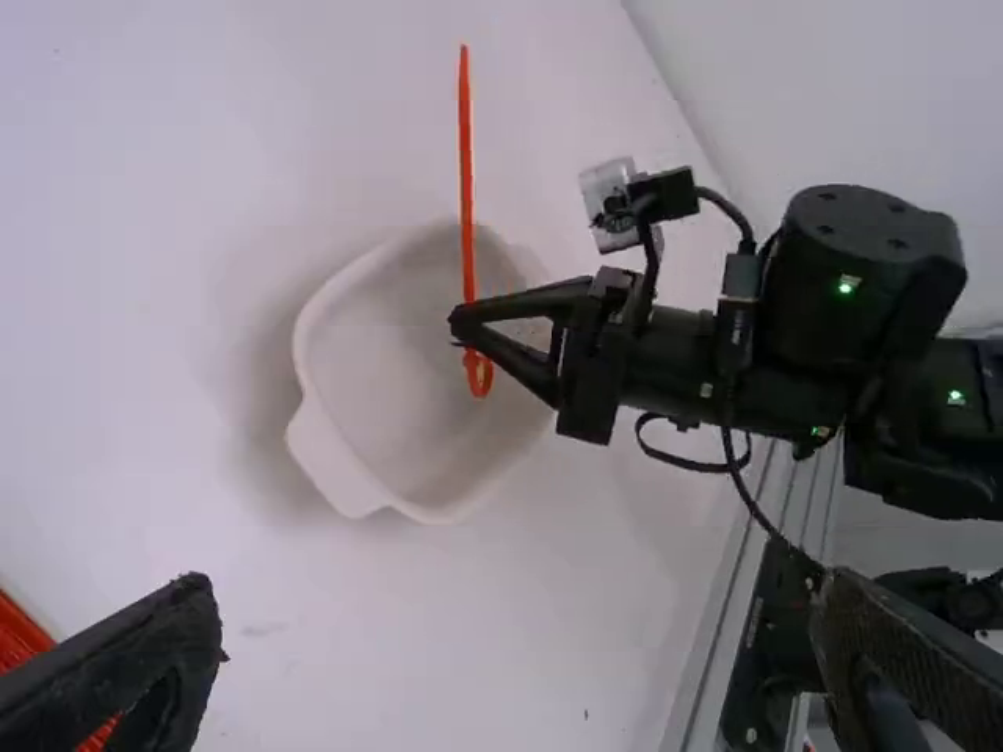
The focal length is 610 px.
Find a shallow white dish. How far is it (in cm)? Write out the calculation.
Location: (387, 430)
Opposite edges: (342, 272), (461, 517)
Span in the image = √((461 - 342)² + (517 - 272)²) = 272 px
True span ≈ 14.5 cm
Depth = focal length × true span / span in the image = 610 × 14.5 / 272 = 32.5 cm
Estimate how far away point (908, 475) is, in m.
0.271
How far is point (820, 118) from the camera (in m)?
0.785
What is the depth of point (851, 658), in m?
0.084
